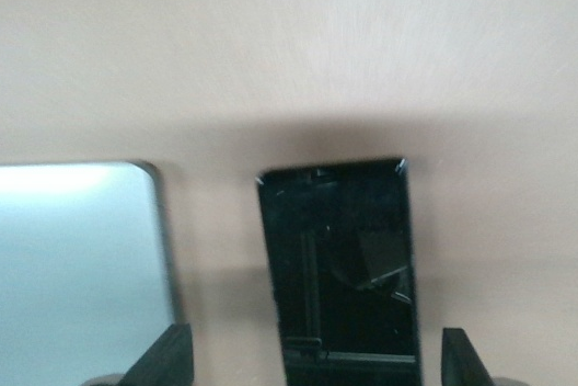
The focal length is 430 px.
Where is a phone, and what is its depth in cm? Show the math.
Position in the image: (345, 292)
Edges: (278, 311), (415, 300)
Apparent span = √((415 − 278)² + (311 − 300)²) = 137 px
Real span ≈ 6.8 cm
Distance = focal length × real span ÷ apparent span = 430 × 6.8 ÷ 137 = 21.3 cm
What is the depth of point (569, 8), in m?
0.187
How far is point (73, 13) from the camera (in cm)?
20.0
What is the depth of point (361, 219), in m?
0.196
